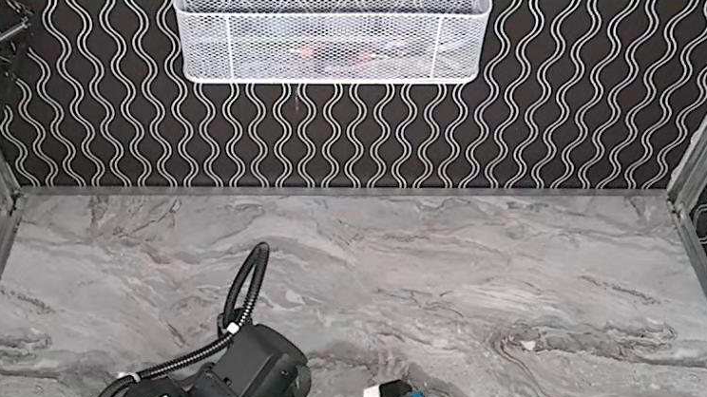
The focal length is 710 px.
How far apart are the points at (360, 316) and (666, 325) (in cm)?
45.7
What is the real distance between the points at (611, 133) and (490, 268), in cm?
31.0
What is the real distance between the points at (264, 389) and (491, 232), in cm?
68.8
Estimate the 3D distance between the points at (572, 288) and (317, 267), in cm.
40.0
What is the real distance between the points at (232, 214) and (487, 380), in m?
0.495
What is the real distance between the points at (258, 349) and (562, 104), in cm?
77.9
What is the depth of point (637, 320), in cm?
106.3
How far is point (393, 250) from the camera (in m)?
1.147
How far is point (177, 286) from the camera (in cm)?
109.7
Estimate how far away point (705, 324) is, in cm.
106.2
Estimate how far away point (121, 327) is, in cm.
105.8
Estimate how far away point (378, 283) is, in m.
1.099
